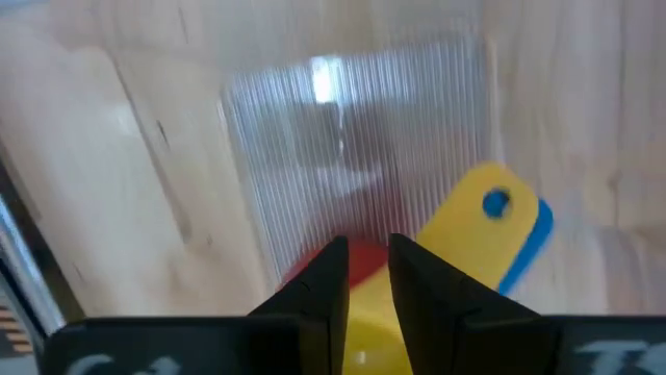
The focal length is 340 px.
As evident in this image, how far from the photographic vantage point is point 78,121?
0.599ft

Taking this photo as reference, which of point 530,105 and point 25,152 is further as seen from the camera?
point 25,152

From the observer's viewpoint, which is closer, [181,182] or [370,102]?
[370,102]

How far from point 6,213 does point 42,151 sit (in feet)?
0.144

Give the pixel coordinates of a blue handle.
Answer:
[533,245]

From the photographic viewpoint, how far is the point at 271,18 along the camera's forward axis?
15.1 cm

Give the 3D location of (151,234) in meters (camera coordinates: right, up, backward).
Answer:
(-0.110, -0.026, -0.200)

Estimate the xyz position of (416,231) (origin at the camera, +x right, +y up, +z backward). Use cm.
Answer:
(4.2, -2.1, -17.4)

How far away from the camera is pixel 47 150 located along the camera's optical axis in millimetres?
192

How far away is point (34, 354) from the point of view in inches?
8.60

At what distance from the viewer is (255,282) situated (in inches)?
7.85

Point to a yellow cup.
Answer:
(474, 234)

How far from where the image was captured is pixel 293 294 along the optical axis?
66 mm

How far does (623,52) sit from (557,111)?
0.103 feet

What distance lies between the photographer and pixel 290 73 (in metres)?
0.158

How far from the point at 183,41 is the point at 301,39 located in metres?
0.058

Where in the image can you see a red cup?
[358, 258]

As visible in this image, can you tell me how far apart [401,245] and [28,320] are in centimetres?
25.0

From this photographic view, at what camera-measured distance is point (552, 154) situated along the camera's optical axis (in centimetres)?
15.2

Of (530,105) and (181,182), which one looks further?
(181,182)
